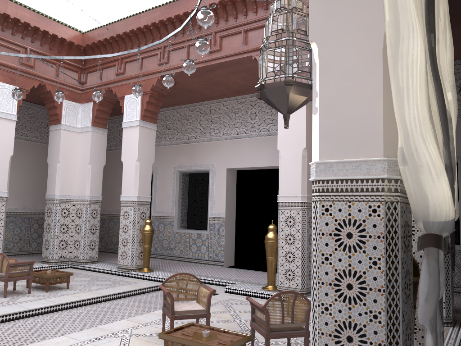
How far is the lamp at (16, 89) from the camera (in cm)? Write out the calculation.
Edges: (21, 57), (12, 97)
Actual span: about 31.5 cm
Span in the image = sqrt((21 - 12)^2 + (97 - 57)^2) = 41 px
Focal length: about 400 px
Distance from the camera = focal length * actual span / span in the image = 400 * 31.5 / 41 = 307.3 cm
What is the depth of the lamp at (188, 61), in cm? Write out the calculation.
Edges: (189, 20), (189, 76)
Actual span: about 32.7 cm
Span in the image = 76 - 20 = 56 px
Distance from the camera = focal length * actual span / span in the image = 400 * 32.7 / 56 = 233.6 cm
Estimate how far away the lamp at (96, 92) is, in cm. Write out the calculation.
Edges: (100, 55), (92, 98)
Actual span: about 32.8 cm
Span in the image = sqrt((100 - 92)^2 + (98 - 55)^2) = 44 px
Distance from the camera = focal length * actual span / span in the image = 400 * 32.8 / 44 = 298.2 cm
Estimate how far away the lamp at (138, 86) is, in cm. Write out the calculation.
Edges: (138, 48), (141, 95)
Actual span: about 33.4 cm
Span in the image = sqrt((141 - 138)^2 + (95 - 48)^2) = 47 px
Distance from the camera = focal length * actual span / span in the image = 400 * 33.4 / 47 = 284.3 cm
